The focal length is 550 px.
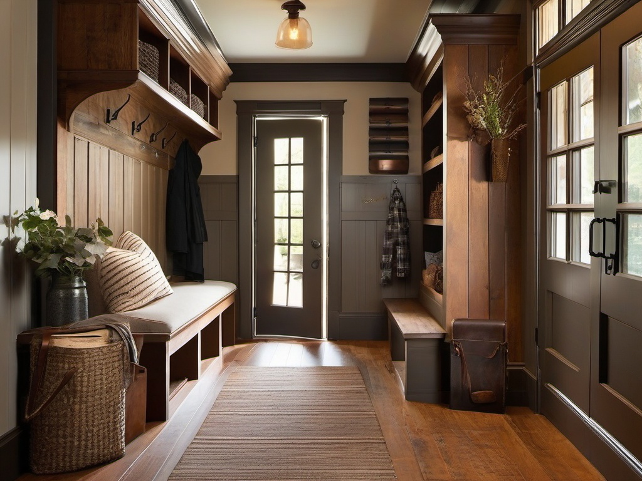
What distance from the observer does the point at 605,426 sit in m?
2.47

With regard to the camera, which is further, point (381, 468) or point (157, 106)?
point (157, 106)

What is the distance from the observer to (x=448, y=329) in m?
3.45

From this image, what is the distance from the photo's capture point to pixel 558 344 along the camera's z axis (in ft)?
10.0

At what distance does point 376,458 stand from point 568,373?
3.71 feet

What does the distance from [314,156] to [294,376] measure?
7.18ft

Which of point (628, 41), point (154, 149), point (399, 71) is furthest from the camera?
point (399, 71)

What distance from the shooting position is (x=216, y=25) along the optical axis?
4.21 meters

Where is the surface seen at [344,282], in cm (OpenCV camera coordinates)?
(23, 41, 526)

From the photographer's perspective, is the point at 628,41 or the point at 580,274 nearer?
the point at 628,41

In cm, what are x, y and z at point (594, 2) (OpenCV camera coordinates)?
(126, -109, 251)

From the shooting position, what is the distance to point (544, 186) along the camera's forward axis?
126 inches

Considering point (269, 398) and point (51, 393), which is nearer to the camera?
point (51, 393)

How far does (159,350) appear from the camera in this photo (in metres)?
2.97

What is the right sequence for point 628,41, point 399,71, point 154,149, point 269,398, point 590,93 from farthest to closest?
point 399,71
point 154,149
point 269,398
point 590,93
point 628,41

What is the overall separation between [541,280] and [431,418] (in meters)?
1.05

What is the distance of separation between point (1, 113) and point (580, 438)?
310 cm

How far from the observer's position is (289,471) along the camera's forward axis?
247 cm

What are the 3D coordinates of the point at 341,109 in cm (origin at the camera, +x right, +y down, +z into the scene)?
(19, -126, 521)

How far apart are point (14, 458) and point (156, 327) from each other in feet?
2.82

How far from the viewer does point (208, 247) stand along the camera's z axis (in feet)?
17.3

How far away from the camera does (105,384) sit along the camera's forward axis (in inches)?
96.7

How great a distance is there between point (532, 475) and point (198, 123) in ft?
10.6
